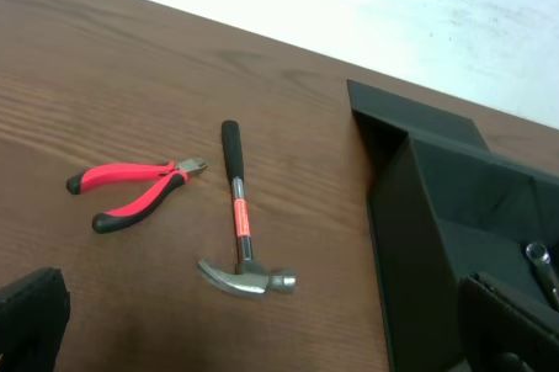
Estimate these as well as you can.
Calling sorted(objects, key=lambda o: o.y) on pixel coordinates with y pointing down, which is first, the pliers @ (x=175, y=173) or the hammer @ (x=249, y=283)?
the pliers
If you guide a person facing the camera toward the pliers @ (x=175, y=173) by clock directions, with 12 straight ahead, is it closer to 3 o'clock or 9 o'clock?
3 o'clock
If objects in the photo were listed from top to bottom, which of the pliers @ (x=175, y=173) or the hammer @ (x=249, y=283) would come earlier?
the pliers
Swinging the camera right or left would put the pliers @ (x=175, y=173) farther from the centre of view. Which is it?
right
